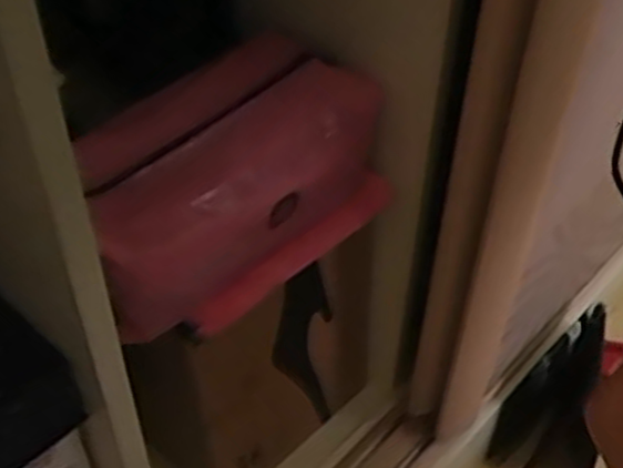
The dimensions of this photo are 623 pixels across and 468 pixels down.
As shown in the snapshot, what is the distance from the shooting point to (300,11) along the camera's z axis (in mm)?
691

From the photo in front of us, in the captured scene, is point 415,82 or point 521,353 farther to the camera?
point 521,353

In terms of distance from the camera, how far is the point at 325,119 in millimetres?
644

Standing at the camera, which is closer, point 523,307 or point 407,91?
point 407,91

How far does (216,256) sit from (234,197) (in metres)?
0.046

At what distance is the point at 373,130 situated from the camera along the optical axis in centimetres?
68.8

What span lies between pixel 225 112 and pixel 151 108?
0.060m

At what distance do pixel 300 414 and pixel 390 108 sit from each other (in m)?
0.360

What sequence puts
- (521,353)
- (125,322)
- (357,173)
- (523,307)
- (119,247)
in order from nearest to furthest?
1. (119,247)
2. (125,322)
3. (357,173)
4. (523,307)
5. (521,353)

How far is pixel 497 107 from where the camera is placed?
589 millimetres

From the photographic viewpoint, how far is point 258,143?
0.622m

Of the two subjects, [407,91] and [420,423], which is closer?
[407,91]

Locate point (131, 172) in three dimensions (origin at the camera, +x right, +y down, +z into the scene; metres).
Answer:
(-0.128, -0.044, 0.591)

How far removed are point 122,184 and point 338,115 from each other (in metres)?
0.179

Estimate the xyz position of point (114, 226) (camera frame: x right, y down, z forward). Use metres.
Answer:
(-0.132, -0.005, 0.557)

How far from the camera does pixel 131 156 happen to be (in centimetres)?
59.8

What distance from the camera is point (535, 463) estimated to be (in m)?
0.997

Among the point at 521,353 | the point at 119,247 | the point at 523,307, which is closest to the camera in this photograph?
the point at 119,247

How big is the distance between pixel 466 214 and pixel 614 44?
0.169 m

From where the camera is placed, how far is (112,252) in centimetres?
54.7

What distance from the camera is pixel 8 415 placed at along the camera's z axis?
0.531m

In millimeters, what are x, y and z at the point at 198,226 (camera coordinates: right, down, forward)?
(-80, -5, 590)

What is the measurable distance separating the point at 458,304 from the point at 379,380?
25.2 cm
